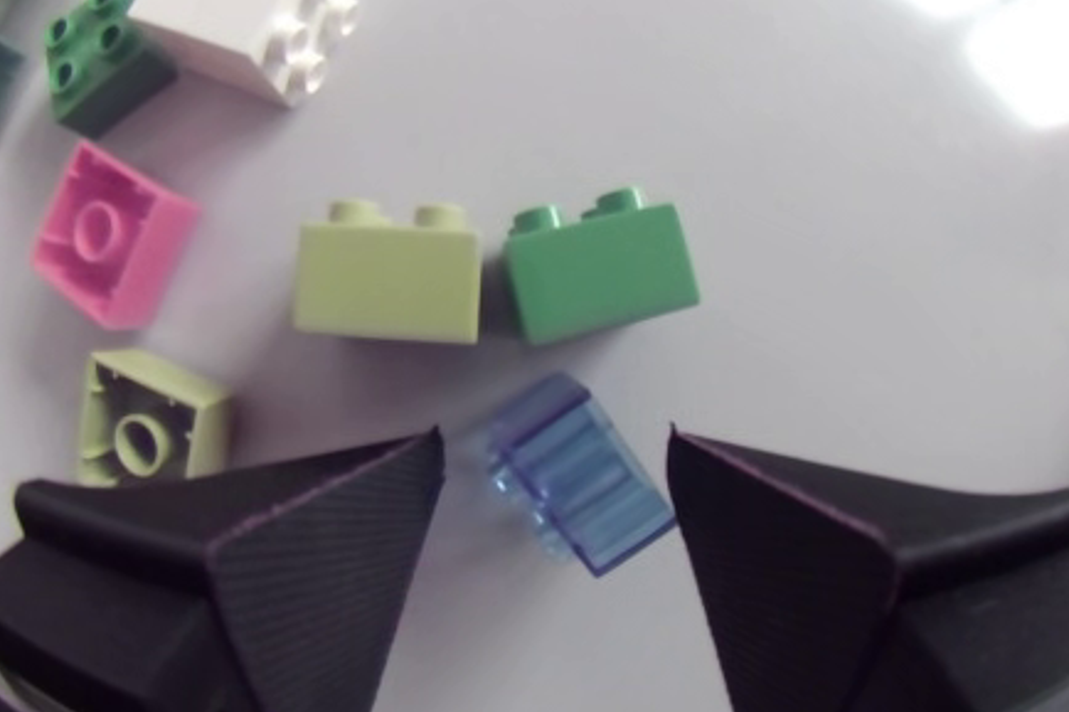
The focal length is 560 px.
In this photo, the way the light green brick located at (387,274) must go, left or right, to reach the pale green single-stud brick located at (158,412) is left.
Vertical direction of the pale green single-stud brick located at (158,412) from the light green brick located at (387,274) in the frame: down
